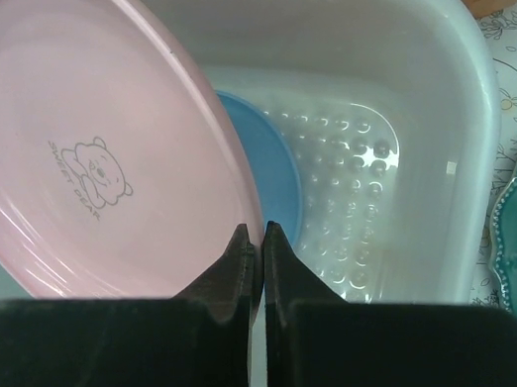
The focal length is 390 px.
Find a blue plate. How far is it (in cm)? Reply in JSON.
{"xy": [274, 168], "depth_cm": 32.7}
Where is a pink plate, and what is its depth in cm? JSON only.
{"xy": [100, 175], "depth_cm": 18.0}
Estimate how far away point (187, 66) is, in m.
0.105
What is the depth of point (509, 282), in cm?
26.5
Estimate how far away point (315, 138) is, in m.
0.334
